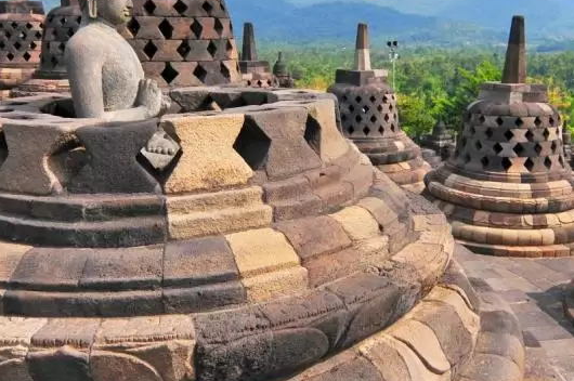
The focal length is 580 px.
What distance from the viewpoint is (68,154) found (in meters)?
3.14

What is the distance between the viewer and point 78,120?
10.8 feet

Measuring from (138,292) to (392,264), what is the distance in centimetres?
130

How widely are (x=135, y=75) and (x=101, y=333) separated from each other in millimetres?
1664

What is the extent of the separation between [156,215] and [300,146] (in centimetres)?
91

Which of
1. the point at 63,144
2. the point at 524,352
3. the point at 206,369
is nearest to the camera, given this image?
the point at 206,369

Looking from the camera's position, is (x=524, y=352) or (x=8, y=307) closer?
(x=8, y=307)

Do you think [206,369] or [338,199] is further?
[338,199]

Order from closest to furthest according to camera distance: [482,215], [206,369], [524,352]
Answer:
1. [206,369]
2. [524,352]
3. [482,215]

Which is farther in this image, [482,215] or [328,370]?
[482,215]

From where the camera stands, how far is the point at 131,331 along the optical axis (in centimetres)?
258

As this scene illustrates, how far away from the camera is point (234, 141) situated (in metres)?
3.19

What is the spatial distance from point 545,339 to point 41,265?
454cm

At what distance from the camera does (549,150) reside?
8469 millimetres

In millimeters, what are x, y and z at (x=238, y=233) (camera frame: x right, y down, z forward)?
(-231, 211, 3012)

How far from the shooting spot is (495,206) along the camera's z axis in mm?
8246

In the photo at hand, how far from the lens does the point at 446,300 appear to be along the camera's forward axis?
11.3ft

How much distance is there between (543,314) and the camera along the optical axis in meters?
6.00

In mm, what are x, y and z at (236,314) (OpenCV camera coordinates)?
(-212, 547, 2683)

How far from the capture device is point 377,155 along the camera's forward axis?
1150cm

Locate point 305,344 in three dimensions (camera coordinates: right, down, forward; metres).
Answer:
(0.09, 0.69, 2.67)

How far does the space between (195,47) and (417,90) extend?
73118 mm

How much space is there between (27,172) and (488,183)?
686cm
